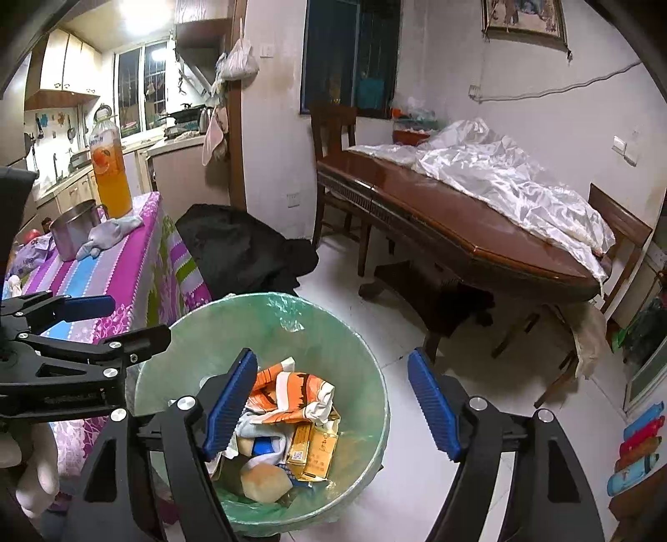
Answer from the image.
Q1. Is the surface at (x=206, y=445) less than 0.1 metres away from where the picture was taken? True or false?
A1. true

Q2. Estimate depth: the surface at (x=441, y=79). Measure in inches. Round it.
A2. approx. 50 inches

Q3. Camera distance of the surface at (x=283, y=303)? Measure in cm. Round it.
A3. approx. 28 centimetres

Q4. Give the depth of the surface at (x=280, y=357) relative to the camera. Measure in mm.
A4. approx. 308 millimetres

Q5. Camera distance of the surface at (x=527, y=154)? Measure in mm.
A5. approx. 1011 millimetres

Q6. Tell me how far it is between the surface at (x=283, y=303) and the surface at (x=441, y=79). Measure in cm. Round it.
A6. approx. 199 centimetres

